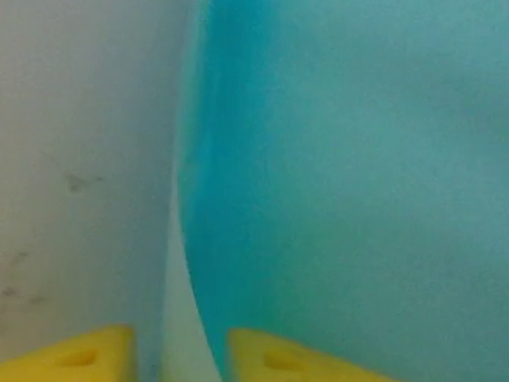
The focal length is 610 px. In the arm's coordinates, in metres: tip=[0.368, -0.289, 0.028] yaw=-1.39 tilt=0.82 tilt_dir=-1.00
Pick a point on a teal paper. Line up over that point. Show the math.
Teal paper: at (428, 159)
Where the gripper would land: (118, 324)
Gap right in the image ≈ 0.020 m
Gap up in the image ≈ 0.033 m
Image right, in the arm's axes = (cos(yaw), sin(yaw)) = (cos(-1.39), sin(-1.39)) = (0.180, -0.984)
Image up, in the arm's axes = (-sin(yaw), cos(yaw)) = (0.984, 0.180)
Move = gap right × image right + gap up × image up = 0.020 × (0.180, -0.984) + 0.033 × (0.984, 0.180) = (0.036, -0.014) m
Goal = tip + move = (0.368, -0.289) + (0.036, -0.014) = (0.404, -0.303) m
Distance to move = √(0.036² + (-0.014)²) = 0.039 m
Lined up before moving (within 0.02 m)? 0.039 ≥ 0.02, so no
